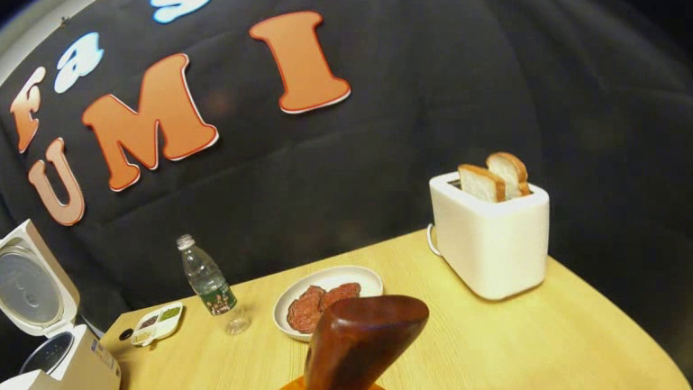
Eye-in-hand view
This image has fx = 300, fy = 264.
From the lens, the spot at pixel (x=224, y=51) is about 53.6 cm away.
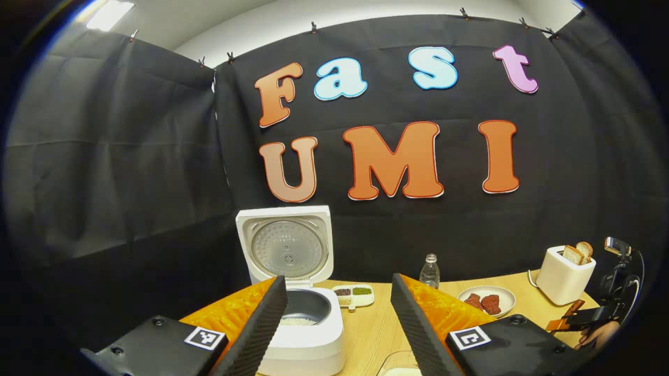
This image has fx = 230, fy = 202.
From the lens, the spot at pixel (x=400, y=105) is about 77.8 cm away.
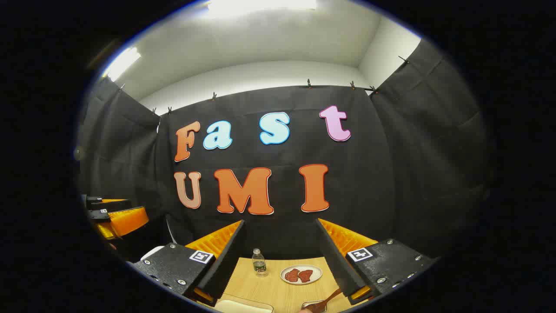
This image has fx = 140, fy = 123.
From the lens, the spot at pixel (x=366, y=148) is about 73.9 cm away.
